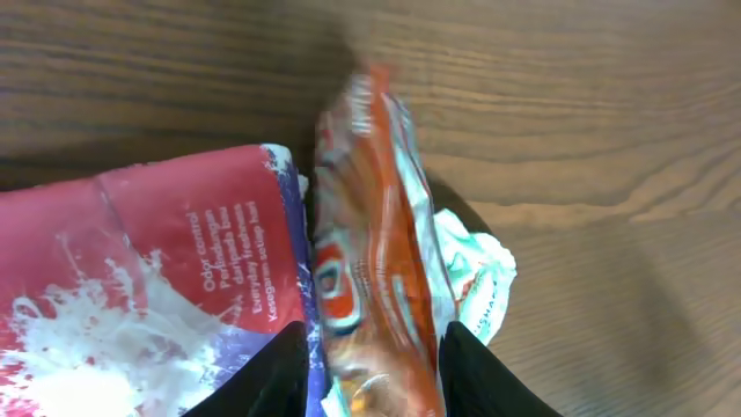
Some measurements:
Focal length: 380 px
[request] The distance from the gripper fingertips to the orange-red snack packet at (379, 302) is what?
[reply] ~2.1 cm
